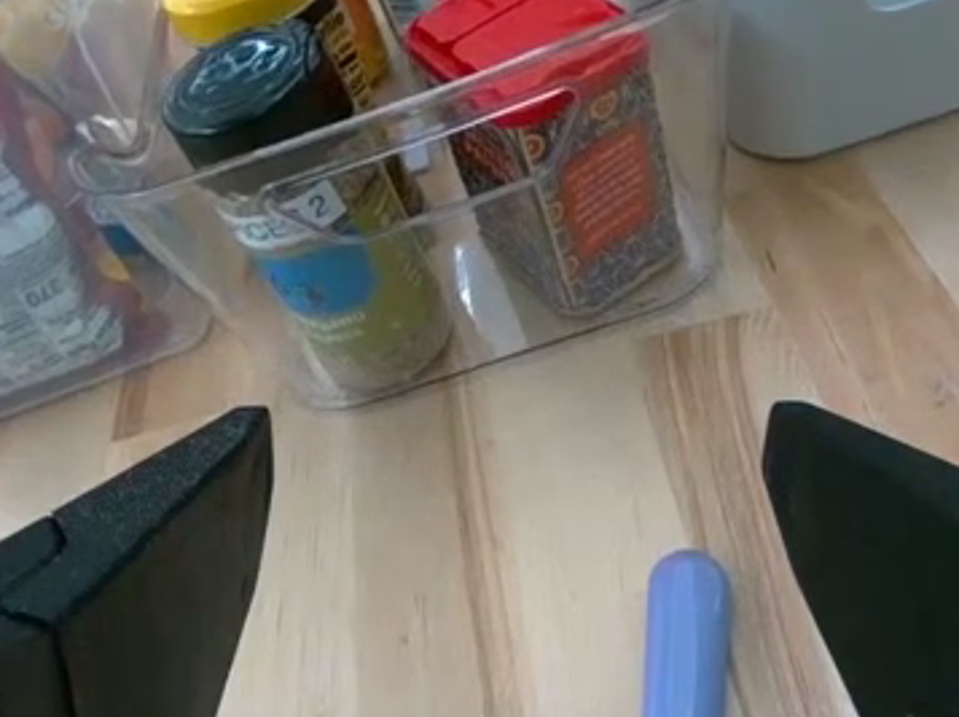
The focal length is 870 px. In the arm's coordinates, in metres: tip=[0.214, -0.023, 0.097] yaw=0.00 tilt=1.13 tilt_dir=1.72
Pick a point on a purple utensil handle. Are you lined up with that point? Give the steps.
Purple utensil handle: at (689, 643)
Going straight down, the gripper lands at: (641, 711)
Offset right in the image ≈ 0.012 m
Offset up in the image ≈ 0.012 m
Image right, in the arm's axes = (cos(yaw), sin(yaw)) = (cos(0.00), sin(0.00)) = (1.000, 0.000)
Image up, in the arm's axes = (-sin(yaw), cos(yaw)) = (0.000, 1.000)
Move = offset right × image right + offset up × image up = 0.012 × (1.000, 0.000) + 0.012 × (0.000, 1.000) = (0.012, 0.012) m
Target = tip + move = (0.214, -0.023) + (0.012, 0.012) = (0.226, -0.011) m
Distance to move = √(0.012² + 0.012²) = 0.017 m
Lined up (within 0.02 m)? 0.017 < 0.02, so yes
